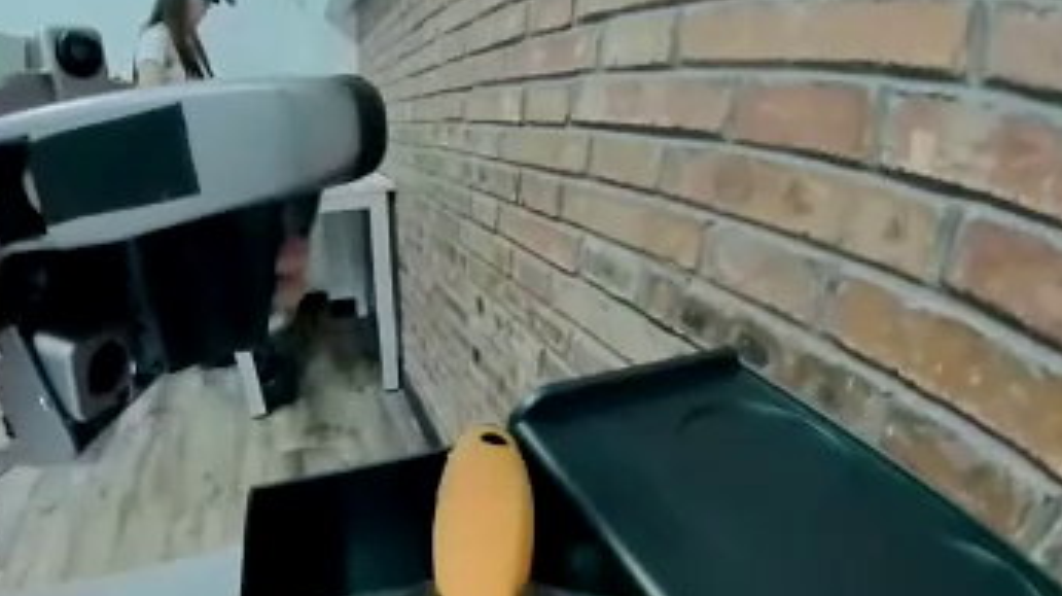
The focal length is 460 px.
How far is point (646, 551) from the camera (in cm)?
14.0
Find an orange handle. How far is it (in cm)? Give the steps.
Location: (483, 529)
Opposite edges: (437, 567), (526, 574)
Apparent span = √((526 - 437)² + (574 - 567)²) = 89 px
Actual span ≈ 2.2 cm
Depth = focal length · actual span / apparent span = 460 · 2.2 / 89 = 11.4 cm
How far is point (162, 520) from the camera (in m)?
1.117
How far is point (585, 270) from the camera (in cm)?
55.1
